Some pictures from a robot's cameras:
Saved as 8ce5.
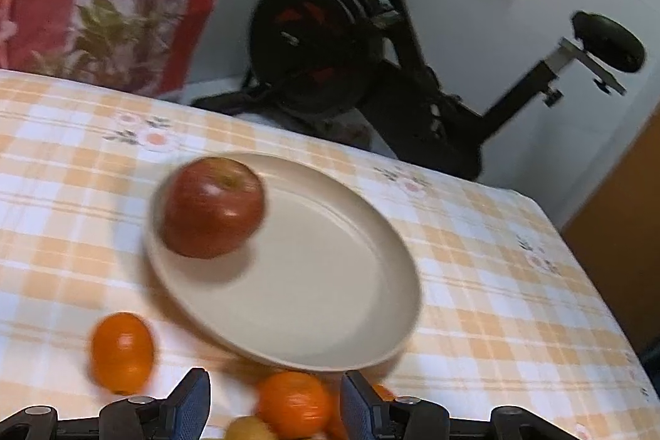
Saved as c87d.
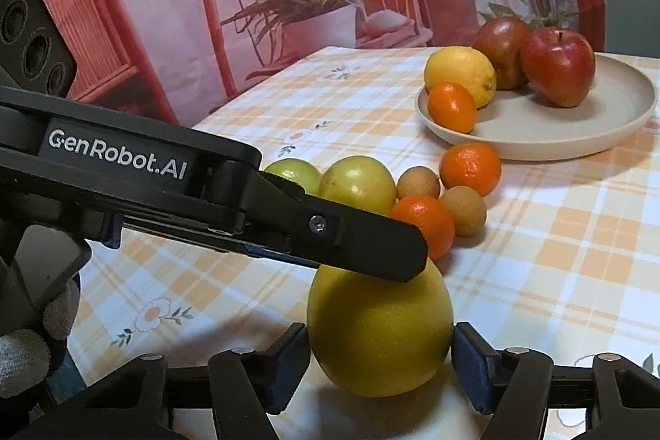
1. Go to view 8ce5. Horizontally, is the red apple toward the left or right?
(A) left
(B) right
A
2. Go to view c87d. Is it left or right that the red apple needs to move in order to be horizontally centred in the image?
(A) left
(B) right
A
